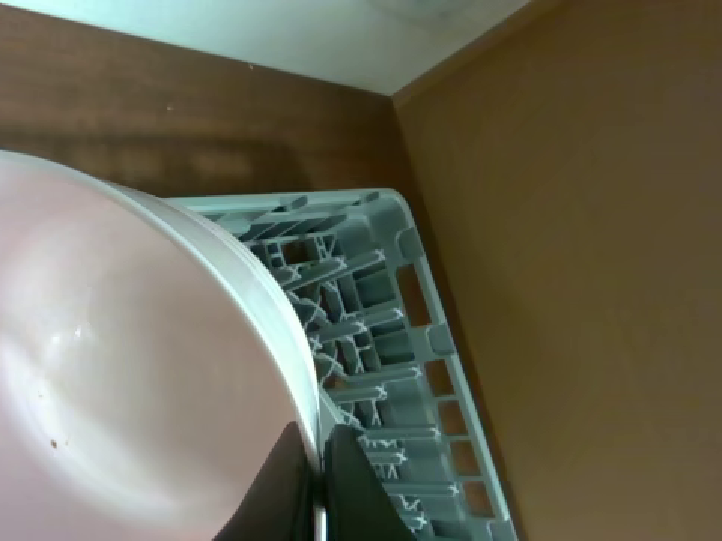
1. Looking at this photo, what's the depth of the surface at x=564, y=181? Tell me briefly.
Estimated at 622 mm.
2. Which one is more in the foreground, the surface at x=674, y=119 or the surface at x=337, y=459? Tell me briefly.
The surface at x=337, y=459 is the nearer one.
3. Which is closest to the camera between the surface at x=716, y=78 and the surface at x=563, y=229? Tell me briefly.
The surface at x=716, y=78.
4. Please tell me the depth of the surface at x=536, y=203 as seen from the camera. Tell me briefly.
643 mm.
5. How far into the scene is the surface at x=402, y=182, counting from the camera? Tell me briefly.
Around 692 mm.
